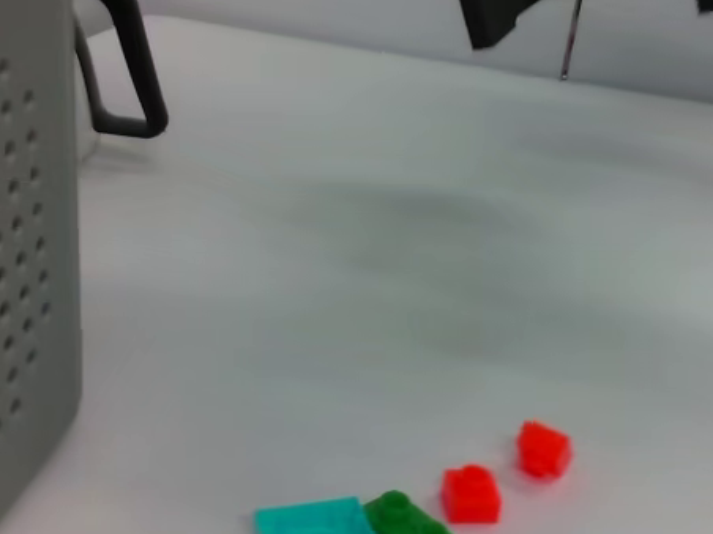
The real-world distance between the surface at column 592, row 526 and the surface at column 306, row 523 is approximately 9cm.
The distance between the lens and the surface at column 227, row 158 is 55cm.
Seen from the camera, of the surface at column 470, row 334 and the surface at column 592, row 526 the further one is the surface at column 470, row 334.
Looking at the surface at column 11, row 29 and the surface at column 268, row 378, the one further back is the surface at column 268, row 378.
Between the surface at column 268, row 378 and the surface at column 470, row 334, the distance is 9cm.
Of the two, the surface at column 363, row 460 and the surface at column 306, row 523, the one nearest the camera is the surface at column 306, row 523.
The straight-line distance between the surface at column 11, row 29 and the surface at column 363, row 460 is 17cm.
